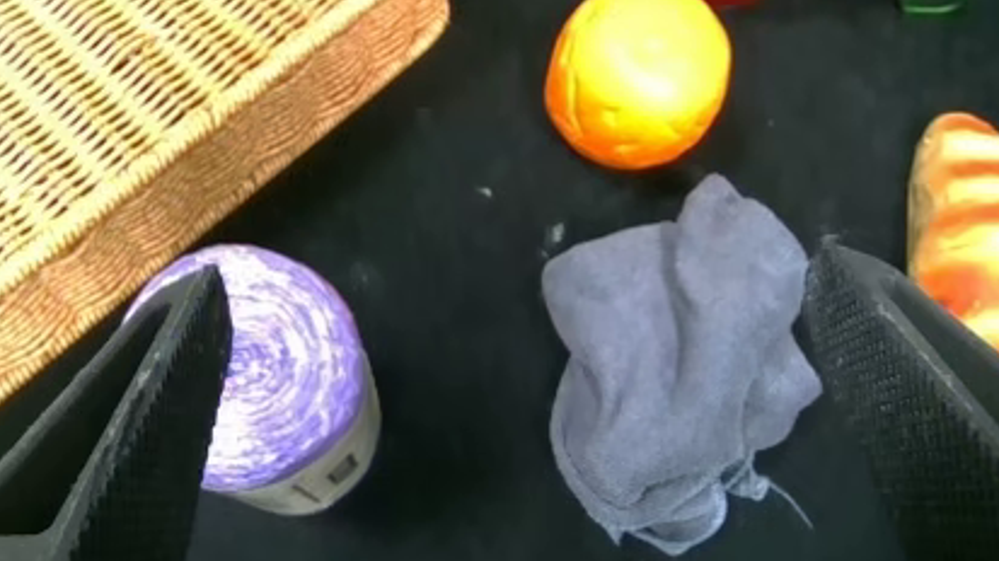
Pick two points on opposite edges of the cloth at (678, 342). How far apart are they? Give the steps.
True size: about 11.9 cm
Opposite edges: (666, 220), (699, 543)
Size in pixels = sqrt((699 - 666)^2 + (543 - 220)^2) = 325 px
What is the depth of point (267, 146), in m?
0.307
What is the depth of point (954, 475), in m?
0.087
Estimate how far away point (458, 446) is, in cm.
30.0
